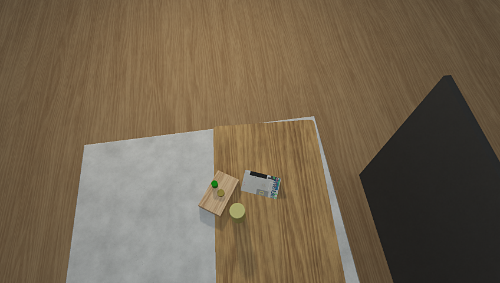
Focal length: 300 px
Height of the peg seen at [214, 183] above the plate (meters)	0.015 m
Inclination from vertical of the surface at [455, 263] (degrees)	0°
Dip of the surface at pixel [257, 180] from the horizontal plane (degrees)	26°
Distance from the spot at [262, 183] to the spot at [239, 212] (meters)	0.108 m
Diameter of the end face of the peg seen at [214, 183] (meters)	0.016 m
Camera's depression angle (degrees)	63°
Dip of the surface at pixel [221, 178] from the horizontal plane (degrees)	0°
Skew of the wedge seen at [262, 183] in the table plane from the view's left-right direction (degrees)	15°
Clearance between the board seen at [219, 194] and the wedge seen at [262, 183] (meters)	0.008 m
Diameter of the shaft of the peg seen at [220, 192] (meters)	0.018 m
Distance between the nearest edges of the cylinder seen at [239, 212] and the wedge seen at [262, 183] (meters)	0.045 m
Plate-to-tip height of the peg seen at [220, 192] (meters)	0.006 m
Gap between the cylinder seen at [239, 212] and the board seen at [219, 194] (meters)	0.019 m
